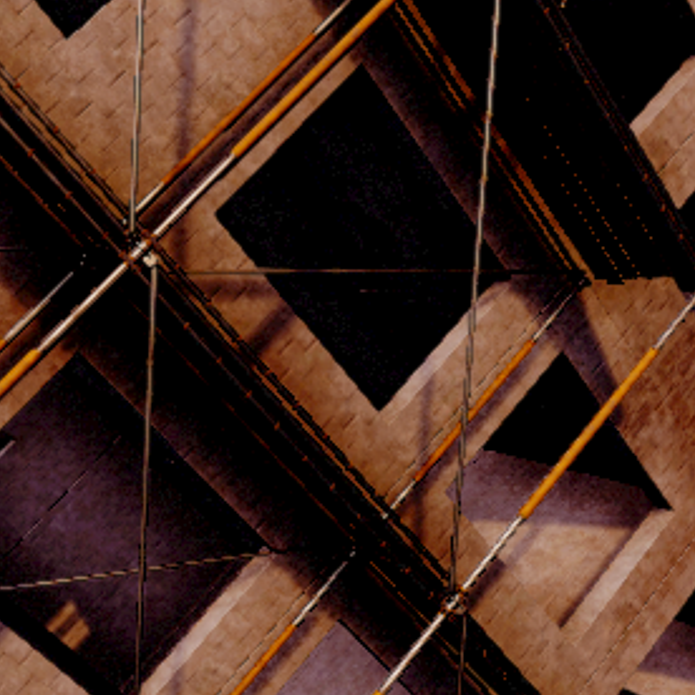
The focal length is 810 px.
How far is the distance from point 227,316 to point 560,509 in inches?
285

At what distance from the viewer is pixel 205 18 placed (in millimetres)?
7372

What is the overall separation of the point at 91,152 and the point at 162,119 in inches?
29.0

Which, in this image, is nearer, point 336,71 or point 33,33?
point 33,33

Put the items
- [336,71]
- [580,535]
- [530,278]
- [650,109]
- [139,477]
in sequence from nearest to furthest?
[336,71] → [530,278] → [650,109] → [580,535] → [139,477]

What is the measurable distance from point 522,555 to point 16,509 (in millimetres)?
8853

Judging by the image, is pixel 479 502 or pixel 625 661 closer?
pixel 625 661

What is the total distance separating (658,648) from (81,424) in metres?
11.0

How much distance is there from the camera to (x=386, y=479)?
8740 mm

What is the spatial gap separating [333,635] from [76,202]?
10.2m

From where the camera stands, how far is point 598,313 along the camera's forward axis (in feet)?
33.5

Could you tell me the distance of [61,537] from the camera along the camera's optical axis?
14.6m

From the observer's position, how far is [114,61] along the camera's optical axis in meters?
6.94

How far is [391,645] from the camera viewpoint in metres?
8.91

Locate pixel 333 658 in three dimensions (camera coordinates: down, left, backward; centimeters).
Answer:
(506, 28, -1302)

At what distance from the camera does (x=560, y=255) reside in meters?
9.83

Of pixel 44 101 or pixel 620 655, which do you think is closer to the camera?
pixel 44 101

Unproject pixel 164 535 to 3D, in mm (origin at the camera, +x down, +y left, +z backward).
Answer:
(3816, 3735, -15783)

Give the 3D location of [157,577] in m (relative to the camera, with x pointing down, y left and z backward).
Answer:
(4.70, 3.89, -15.75)

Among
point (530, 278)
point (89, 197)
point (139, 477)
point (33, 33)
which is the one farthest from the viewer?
point (139, 477)

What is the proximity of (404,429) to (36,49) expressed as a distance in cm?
518

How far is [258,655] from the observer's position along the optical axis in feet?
26.3

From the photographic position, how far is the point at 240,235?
48.7 feet
